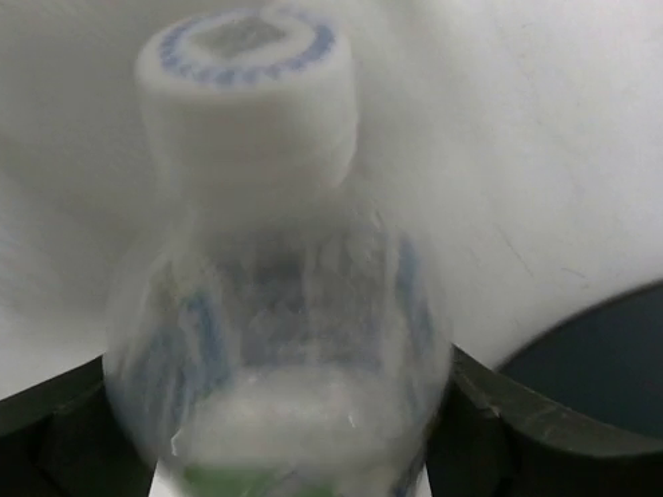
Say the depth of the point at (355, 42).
The point at (355, 42) appears at a camera distance of 0.112 meters.
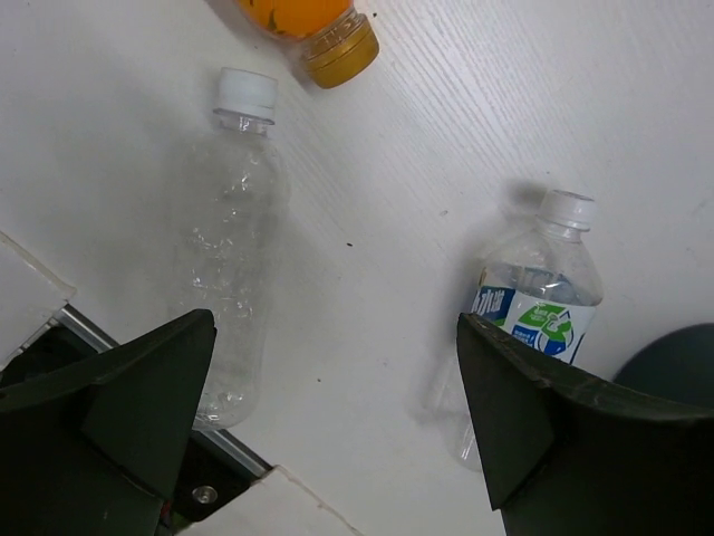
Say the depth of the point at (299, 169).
The point at (299, 169) appears at a camera distance of 0.276 meters.
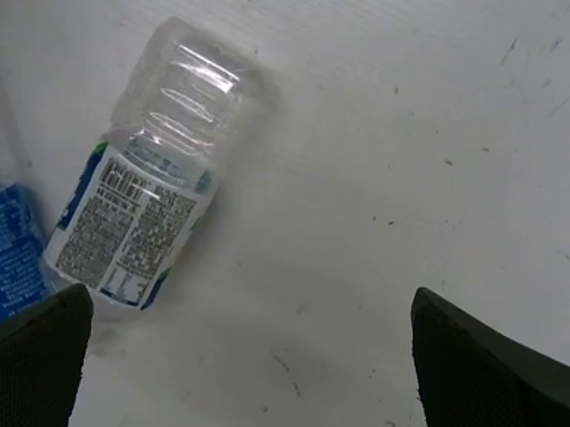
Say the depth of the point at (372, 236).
The point at (372, 236) appears at a camera distance of 0.350 meters.
